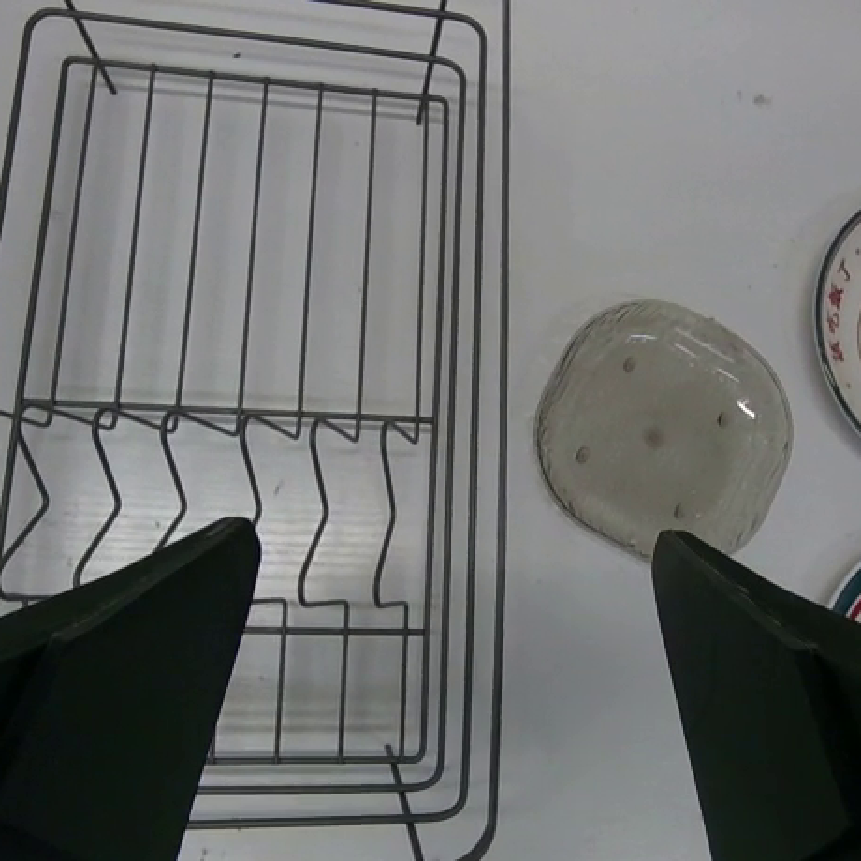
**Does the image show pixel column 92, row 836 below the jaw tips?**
yes

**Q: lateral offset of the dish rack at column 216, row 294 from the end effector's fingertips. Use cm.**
left: 14.2

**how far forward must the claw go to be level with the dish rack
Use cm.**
24.1

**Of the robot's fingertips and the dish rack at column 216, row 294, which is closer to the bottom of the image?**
the robot's fingertips

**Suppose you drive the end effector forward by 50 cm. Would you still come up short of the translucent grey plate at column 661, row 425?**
no

